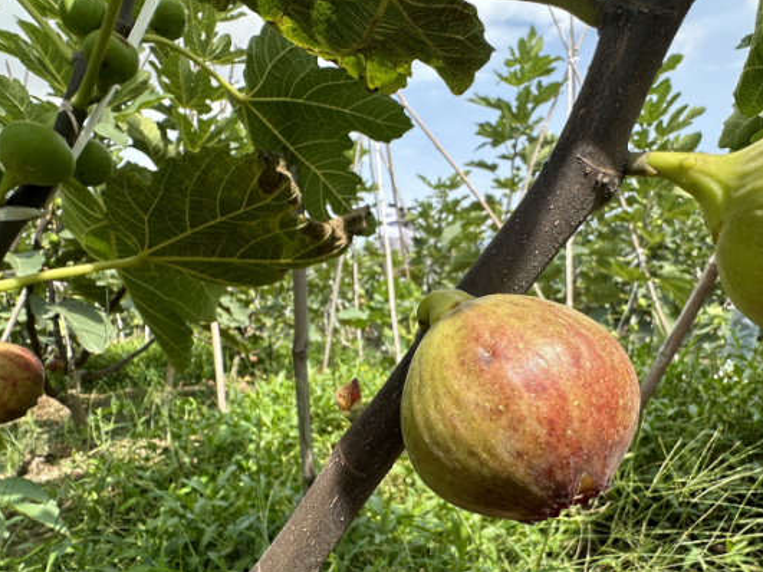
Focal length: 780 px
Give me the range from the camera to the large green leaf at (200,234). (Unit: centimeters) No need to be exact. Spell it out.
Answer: thirty-two centimetres
